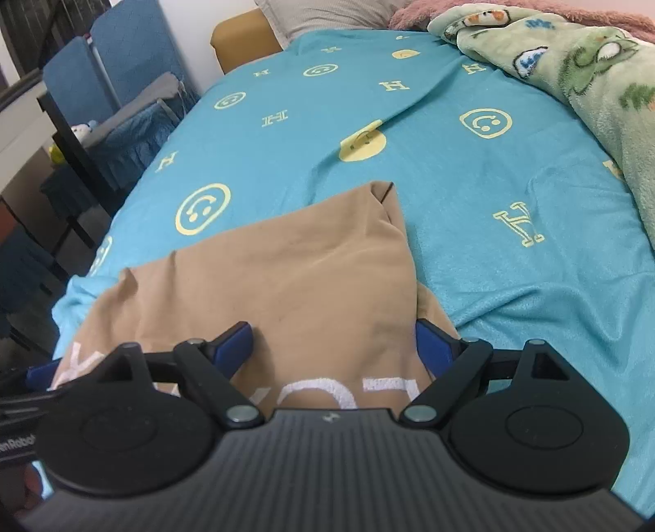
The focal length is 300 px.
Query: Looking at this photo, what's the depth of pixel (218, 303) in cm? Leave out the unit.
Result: 15.9
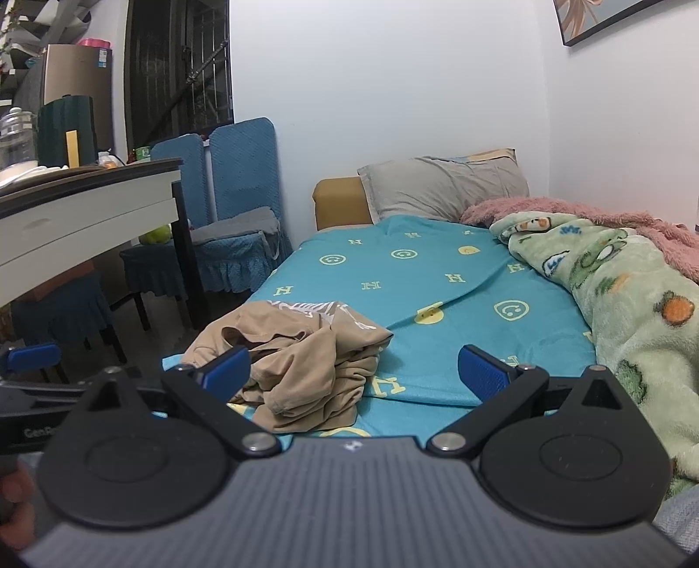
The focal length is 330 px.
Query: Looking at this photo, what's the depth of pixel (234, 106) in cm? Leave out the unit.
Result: 142.4
